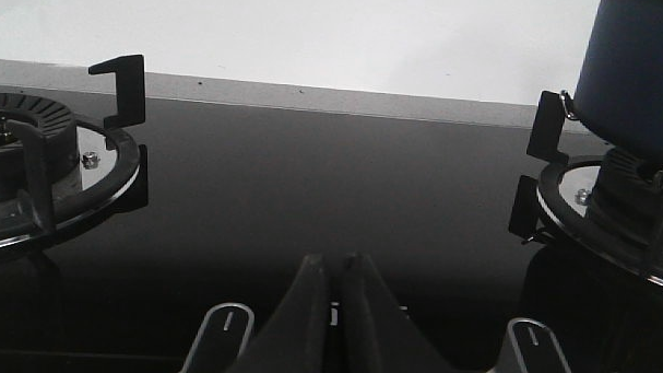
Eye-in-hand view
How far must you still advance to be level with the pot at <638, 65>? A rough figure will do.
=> 17 centimetres.
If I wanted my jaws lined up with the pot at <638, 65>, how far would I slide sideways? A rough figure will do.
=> Right 15 centimetres.
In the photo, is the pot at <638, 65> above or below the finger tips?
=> Above.
